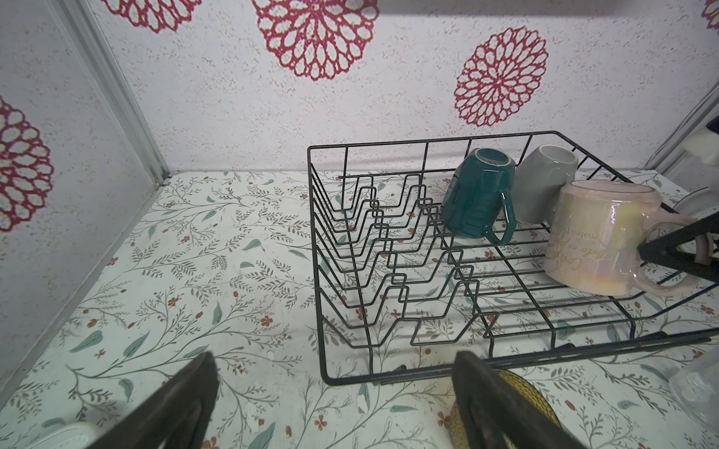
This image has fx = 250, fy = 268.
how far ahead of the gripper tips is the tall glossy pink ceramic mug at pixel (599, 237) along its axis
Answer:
7.7 inches
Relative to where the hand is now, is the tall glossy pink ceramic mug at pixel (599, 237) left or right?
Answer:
Right
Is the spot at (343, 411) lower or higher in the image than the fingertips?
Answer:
Lower
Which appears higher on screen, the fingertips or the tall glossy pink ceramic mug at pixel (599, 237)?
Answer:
The tall glossy pink ceramic mug at pixel (599, 237)
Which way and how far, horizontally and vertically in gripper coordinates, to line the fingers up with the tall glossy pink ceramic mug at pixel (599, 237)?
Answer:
Right: 12.0 inches, down: 2.4 inches
